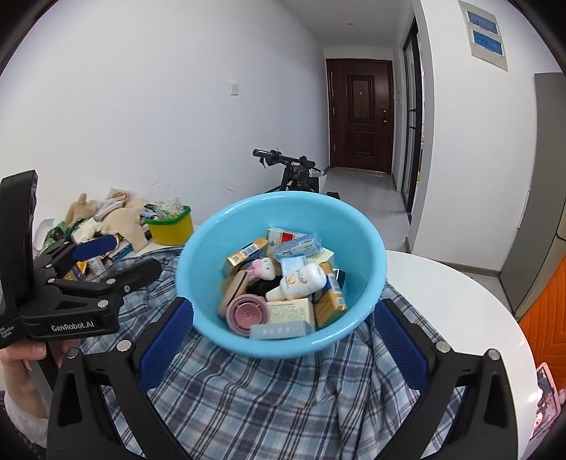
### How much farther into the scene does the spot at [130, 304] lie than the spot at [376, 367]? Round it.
That's about 0.1 metres.

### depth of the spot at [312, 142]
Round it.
The spot at [312, 142] sits about 2.8 metres away.

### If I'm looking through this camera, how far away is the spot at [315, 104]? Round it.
It's 2.7 metres away.

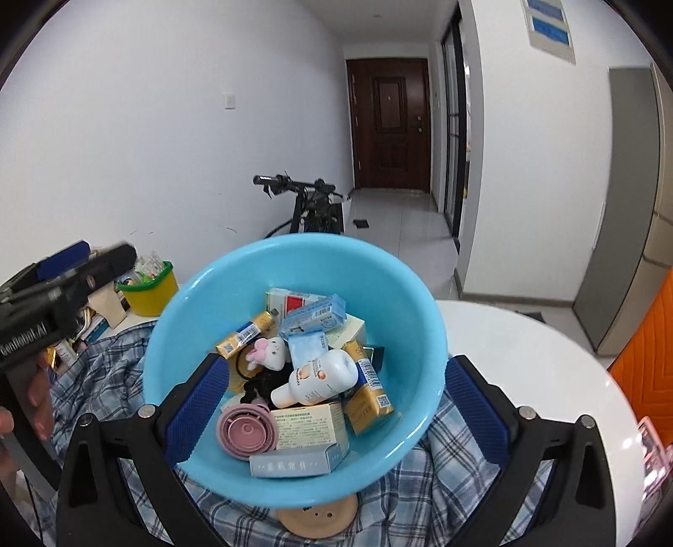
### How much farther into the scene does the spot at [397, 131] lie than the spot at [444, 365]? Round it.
That's about 3.1 metres.

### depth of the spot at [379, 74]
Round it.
The spot at [379, 74] sits about 2.8 metres away.

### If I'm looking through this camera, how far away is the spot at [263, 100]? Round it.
It's 1.3 metres away.

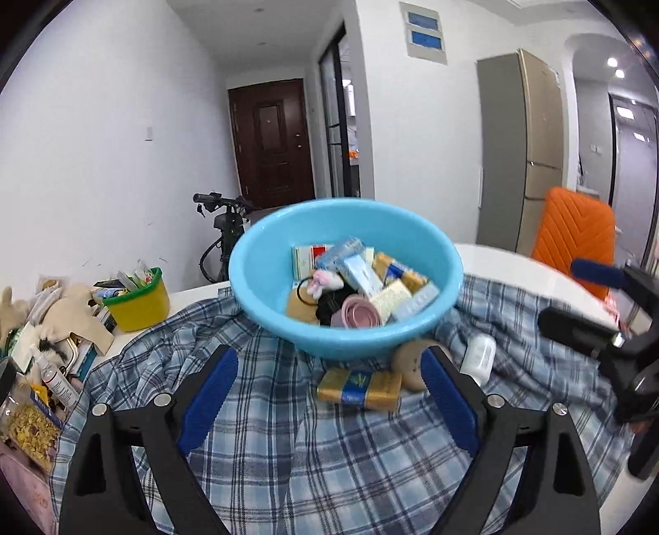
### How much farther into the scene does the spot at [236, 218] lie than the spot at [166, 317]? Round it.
That's about 0.6 metres.

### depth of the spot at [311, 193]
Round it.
The spot at [311, 193] sits about 4.1 metres away.

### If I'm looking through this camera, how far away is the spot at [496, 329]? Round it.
It's 0.3 metres away.

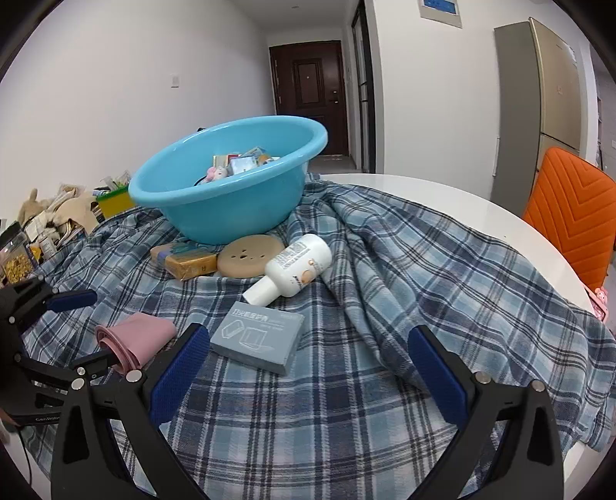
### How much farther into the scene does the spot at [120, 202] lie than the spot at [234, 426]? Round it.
That's about 0.3 metres.

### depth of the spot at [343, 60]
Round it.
The spot at [343, 60] sits about 2.8 metres away.

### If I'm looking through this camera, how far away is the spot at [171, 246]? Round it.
It's 0.3 metres away.

